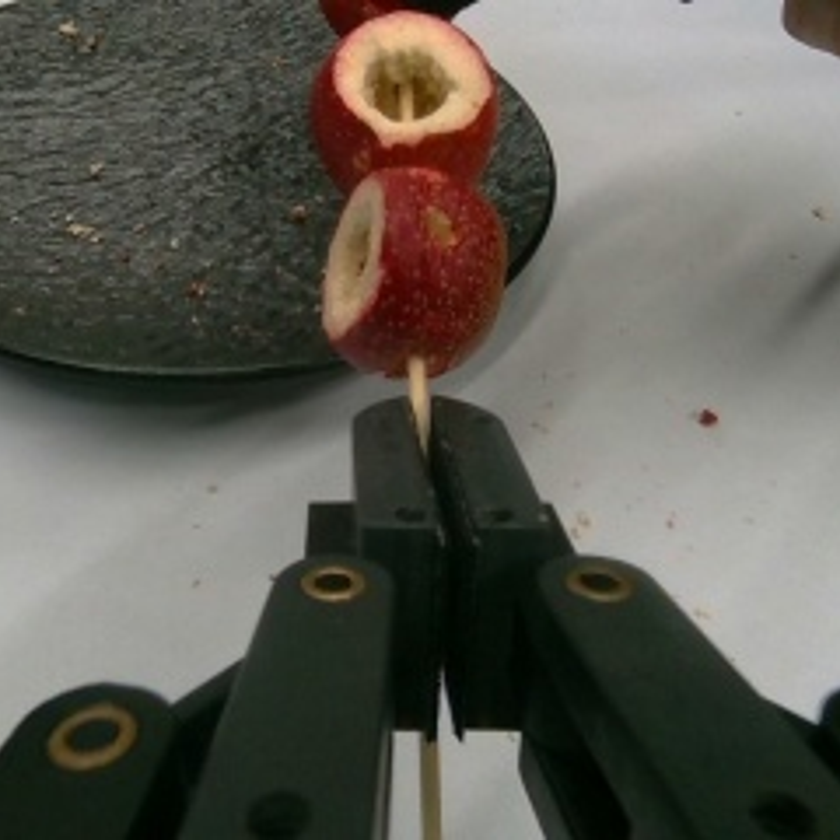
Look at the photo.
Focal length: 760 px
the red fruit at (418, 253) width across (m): 0.023
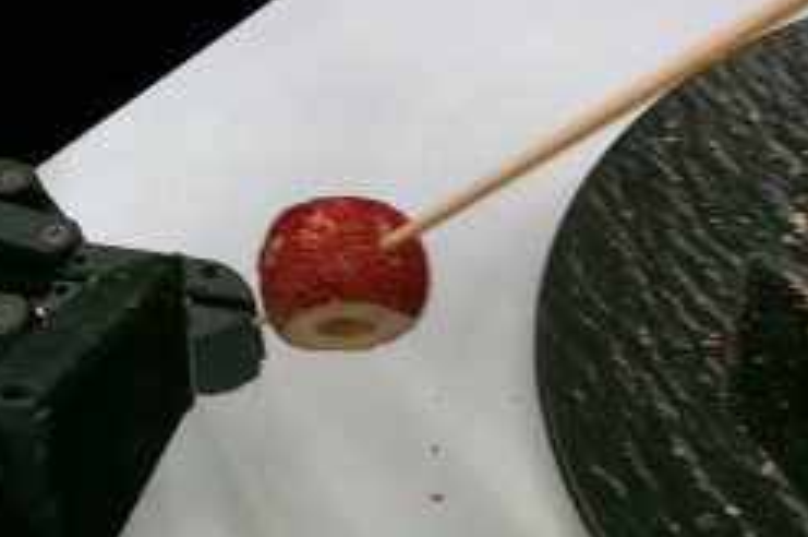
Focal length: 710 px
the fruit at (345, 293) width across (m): 0.032
